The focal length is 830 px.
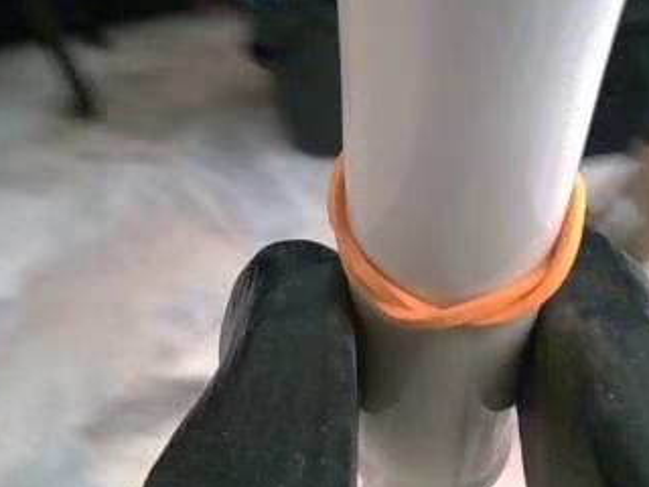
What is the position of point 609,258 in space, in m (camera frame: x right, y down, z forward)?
(0.028, 0.001, 0.080)

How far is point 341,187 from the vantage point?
0.247 feet

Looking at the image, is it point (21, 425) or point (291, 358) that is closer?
point (291, 358)

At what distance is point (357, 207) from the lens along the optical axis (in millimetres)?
74

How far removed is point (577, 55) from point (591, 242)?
0.027 metres

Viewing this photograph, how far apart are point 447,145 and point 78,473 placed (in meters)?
0.984

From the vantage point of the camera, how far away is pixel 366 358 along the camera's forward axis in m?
0.088

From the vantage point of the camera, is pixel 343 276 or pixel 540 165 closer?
pixel 540 165

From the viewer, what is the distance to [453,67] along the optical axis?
6.1 cm

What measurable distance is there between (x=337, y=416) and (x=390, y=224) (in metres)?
0.017

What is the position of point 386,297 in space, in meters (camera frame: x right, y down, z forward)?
(0.006, 0.005, 0.078)

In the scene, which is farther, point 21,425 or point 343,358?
point 21,425

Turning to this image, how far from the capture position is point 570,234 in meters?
0.076

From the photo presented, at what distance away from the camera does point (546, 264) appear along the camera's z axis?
75 millimetres

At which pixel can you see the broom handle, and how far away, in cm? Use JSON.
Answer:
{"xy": [459, 55], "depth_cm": 6.0}

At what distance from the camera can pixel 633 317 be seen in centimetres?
7.0

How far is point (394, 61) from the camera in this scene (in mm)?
62
